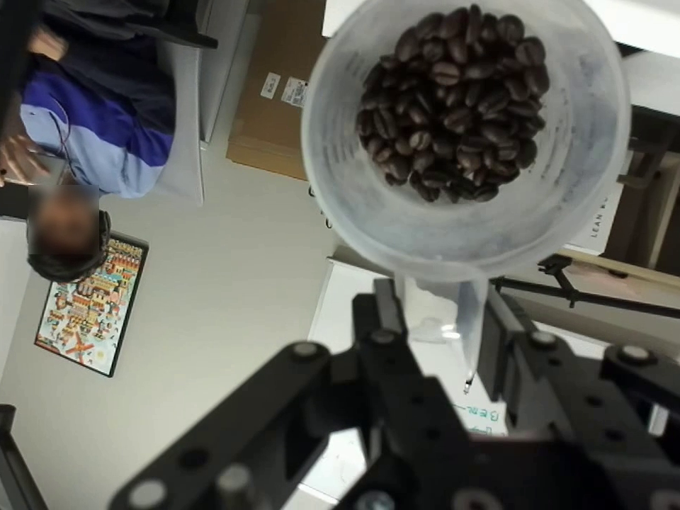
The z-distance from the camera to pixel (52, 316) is 280 cm.
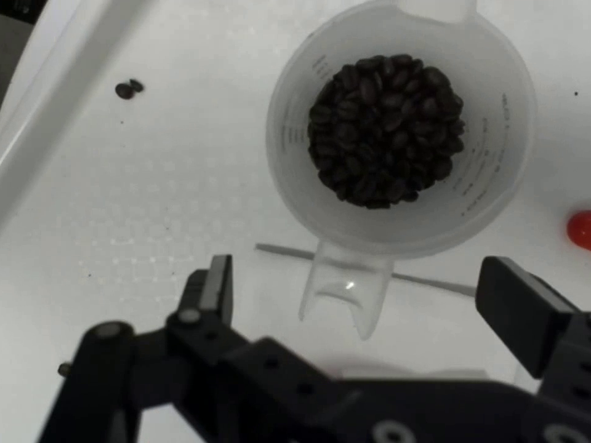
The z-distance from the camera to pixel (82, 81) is 24 cm.
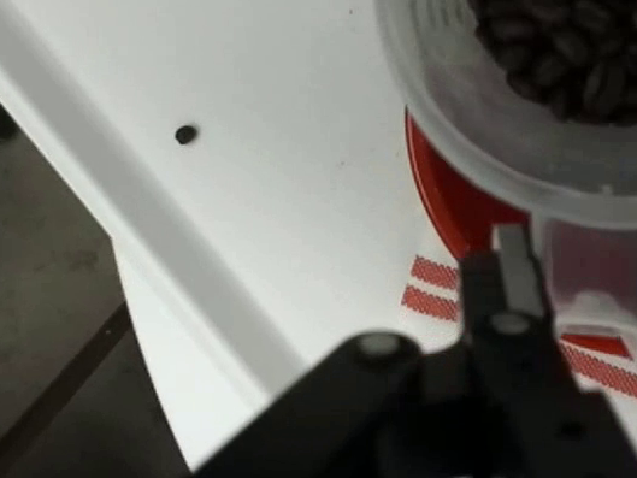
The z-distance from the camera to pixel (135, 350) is 130 cm.
